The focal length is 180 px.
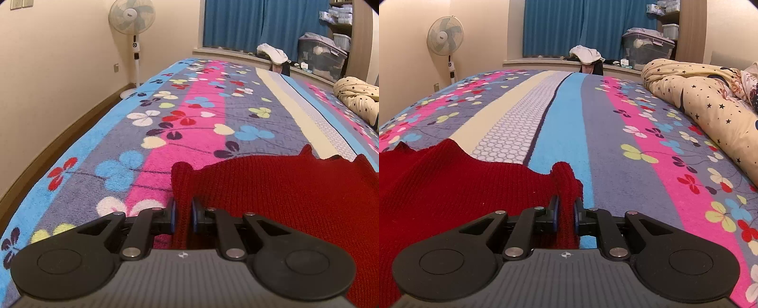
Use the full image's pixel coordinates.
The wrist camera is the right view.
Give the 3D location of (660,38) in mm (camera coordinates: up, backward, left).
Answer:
(1332, -1426, -1035)

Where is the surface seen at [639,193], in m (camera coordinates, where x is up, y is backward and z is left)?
(-0.049, -0.235, -0.102)

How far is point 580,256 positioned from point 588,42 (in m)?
2.505

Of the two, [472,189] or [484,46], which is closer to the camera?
[472,189]

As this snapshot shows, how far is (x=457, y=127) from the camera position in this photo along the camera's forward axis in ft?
1.220

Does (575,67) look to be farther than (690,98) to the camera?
Yes

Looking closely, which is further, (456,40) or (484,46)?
(484,46)

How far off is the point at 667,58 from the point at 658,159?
76.32 inches

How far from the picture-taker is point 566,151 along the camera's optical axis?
31.3 centimetres

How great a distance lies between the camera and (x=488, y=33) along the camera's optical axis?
142.5cm

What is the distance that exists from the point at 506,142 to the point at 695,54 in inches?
89.71

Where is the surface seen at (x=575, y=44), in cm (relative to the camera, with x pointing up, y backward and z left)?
(152.3, -202.1, -10.7)

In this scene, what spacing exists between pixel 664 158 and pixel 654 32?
210.8 centimetres

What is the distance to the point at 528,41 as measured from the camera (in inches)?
79.87

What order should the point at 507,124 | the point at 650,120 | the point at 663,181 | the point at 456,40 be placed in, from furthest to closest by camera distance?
the point at 456,40, the point at 650,120, the point at 507,124, the point at 663,181

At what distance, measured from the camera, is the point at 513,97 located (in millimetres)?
584

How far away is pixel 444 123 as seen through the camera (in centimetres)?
38.4

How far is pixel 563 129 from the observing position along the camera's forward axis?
0.389 m

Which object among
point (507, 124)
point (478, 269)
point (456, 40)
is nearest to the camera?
point (478, 269)

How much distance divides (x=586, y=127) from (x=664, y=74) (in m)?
0.786

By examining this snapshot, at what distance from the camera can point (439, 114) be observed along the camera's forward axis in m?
0.445

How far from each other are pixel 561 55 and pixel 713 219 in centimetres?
245.5

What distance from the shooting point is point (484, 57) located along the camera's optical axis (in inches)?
61.87
